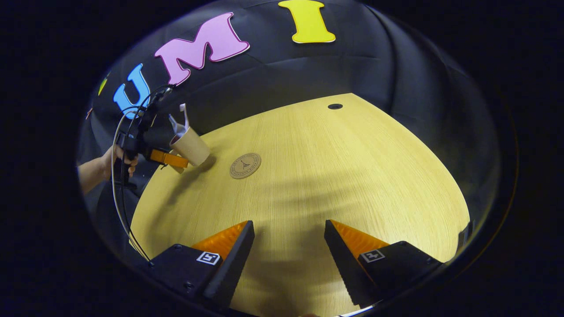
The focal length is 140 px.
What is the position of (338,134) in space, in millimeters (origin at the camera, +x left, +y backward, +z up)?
(-139, -327, 79)

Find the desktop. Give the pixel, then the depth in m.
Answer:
(335, 185), 0.230 m

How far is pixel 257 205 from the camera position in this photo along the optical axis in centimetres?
24.8

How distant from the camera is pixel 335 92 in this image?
0.505 m

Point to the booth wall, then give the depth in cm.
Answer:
(308,79), 45.6 cm

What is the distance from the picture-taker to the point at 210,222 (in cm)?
24.3

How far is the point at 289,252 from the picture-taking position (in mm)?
165

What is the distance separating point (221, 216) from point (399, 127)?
498 millimetres

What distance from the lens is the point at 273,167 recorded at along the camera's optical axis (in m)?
0.310

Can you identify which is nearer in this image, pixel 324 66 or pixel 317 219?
pixel 317 219

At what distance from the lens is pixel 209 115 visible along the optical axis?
0.547 m

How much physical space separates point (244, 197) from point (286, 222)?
107 millimetres

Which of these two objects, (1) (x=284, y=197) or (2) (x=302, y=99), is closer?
(1) (x=284, y=197)

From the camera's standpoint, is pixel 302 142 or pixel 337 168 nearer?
pixel 337 168

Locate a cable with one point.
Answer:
(114,186)

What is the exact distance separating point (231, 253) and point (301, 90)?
597 millimetres

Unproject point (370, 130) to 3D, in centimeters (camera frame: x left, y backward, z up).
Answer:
(-22.2, -30.0, 9.2)

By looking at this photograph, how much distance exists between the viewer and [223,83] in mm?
430

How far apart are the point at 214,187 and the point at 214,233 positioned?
0.139 meters

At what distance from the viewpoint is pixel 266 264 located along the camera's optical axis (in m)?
0.157
